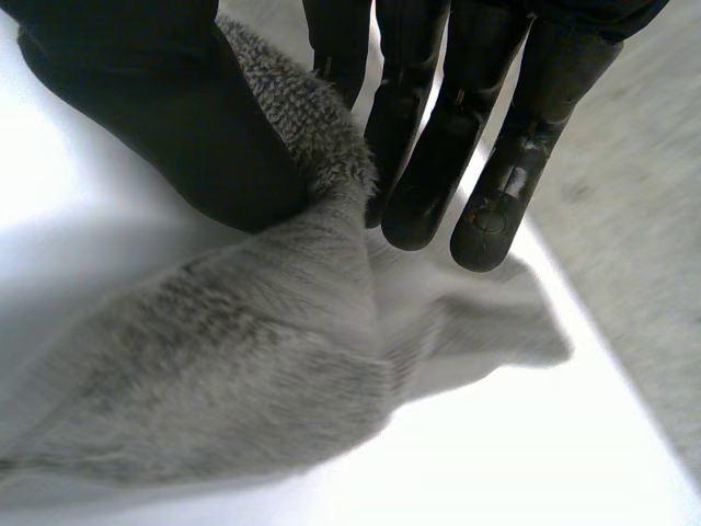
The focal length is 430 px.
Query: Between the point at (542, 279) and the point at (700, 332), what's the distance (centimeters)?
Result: 18
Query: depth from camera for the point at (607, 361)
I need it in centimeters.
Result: 54
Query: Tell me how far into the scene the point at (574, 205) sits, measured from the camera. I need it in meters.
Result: 0.56
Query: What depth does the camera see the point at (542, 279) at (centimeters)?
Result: 55
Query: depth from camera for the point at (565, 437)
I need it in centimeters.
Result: 44
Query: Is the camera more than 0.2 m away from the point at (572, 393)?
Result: Yes
